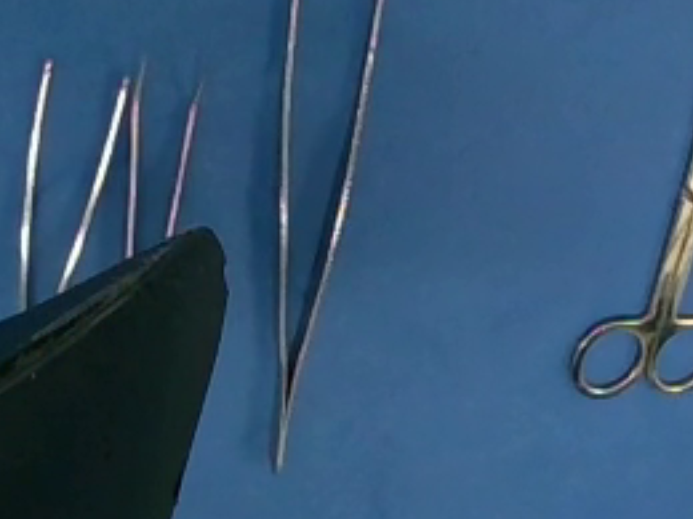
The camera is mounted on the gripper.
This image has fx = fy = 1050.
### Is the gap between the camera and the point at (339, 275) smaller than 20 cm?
No

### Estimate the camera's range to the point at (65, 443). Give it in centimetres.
Approx. 10.9 cm

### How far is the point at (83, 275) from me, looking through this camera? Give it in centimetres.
Approx. 26.8 cm

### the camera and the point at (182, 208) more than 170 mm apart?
Yes

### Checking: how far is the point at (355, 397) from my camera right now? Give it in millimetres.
Approx. 305 mm

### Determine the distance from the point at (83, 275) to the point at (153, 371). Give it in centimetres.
Approx. 14.3 cm

